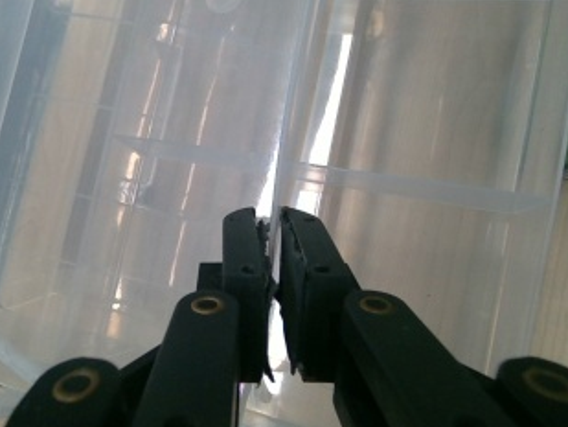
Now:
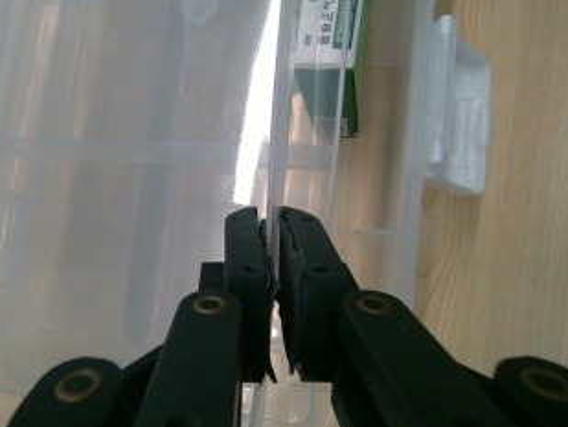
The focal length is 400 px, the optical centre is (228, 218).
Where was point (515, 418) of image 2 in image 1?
on the gripper
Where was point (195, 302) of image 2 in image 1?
on the gripper
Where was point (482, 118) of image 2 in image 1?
out of view
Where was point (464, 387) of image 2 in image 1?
on the gripper
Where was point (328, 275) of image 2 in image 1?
on the gripper
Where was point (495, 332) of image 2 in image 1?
out of view
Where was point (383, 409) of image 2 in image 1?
on the gripper
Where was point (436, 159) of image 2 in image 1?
out of view
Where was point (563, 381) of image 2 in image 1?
on the gripper
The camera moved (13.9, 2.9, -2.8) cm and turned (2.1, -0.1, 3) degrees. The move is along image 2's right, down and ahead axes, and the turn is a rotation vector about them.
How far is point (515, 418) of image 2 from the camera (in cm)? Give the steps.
In image 1: it moves with the camera, so can't triangulate
Depth ≈ 5.5 cm
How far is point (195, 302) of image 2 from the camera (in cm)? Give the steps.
In image 1: it moves with the camera, so can't triangulate
Depth ≈ 7.4 cm
